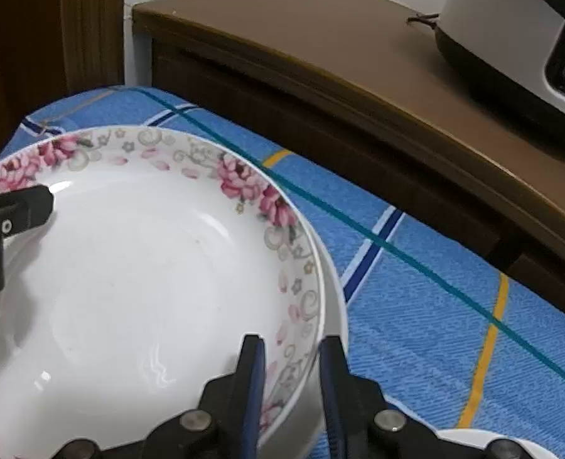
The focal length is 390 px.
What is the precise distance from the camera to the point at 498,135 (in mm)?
246

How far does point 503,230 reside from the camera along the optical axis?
0.24m

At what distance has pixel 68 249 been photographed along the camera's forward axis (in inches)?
6.34

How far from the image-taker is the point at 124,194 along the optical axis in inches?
7.22

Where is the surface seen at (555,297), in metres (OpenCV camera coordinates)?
(0.200, 0.047, 0.226)

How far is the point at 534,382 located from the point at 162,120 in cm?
27.9

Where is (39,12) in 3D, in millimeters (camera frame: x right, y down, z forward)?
(-216, -198, 253)

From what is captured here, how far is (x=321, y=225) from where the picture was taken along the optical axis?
0.21 meters

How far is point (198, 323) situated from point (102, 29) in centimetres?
28.3

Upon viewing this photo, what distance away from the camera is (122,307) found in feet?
0.50

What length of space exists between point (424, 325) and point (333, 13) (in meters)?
0.35

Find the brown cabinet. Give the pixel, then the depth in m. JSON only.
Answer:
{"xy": [361, 73], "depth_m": 0.262}

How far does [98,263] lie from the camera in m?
0.16

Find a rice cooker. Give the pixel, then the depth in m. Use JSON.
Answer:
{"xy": [549, 10], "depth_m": 0.185}

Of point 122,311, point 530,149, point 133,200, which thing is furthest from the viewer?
point 530,149

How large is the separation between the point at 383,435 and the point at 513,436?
0.12m

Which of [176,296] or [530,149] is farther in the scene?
[530,149]

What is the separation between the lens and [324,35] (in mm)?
311
